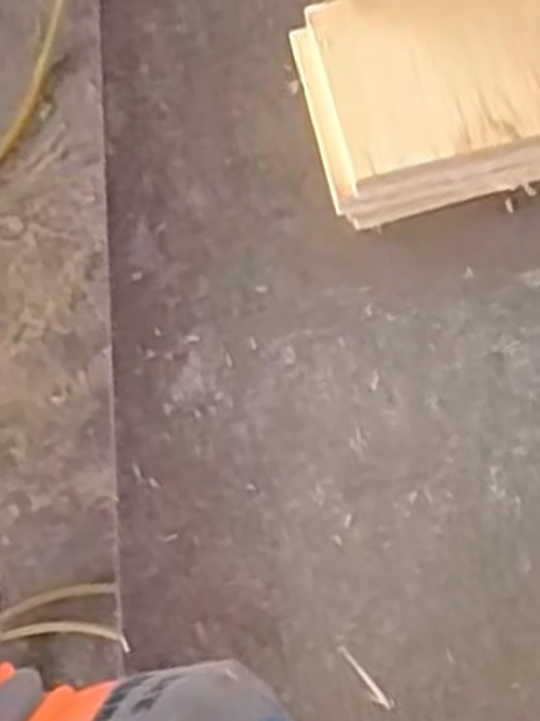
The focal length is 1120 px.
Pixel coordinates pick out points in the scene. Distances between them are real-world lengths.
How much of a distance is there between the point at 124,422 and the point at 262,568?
11.5 centimetres

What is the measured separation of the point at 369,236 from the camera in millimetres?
645

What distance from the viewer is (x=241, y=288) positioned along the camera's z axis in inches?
25.26

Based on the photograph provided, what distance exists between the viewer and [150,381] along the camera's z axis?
2.056ft

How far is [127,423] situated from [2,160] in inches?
43.06

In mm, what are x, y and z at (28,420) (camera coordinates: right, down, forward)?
(-308, 79, 1463)

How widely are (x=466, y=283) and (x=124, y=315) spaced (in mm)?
193

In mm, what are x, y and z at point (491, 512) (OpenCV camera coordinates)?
(113, 77, 564)

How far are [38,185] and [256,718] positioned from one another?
135.6 centimetres

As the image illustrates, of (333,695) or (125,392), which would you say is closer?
(333,695)

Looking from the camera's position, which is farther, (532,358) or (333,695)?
(532,358)

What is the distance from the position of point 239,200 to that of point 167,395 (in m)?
0.126

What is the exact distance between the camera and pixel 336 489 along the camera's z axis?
0.582 m

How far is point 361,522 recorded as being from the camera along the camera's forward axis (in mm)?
574

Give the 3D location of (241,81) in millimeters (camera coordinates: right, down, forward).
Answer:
(-16, -165, 700)

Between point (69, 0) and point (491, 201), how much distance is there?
1232mm

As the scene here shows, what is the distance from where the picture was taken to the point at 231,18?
71.8cm

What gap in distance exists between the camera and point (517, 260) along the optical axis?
628 millimetres

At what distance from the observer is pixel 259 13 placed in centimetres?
71.4

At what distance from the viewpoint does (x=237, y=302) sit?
2.094ft
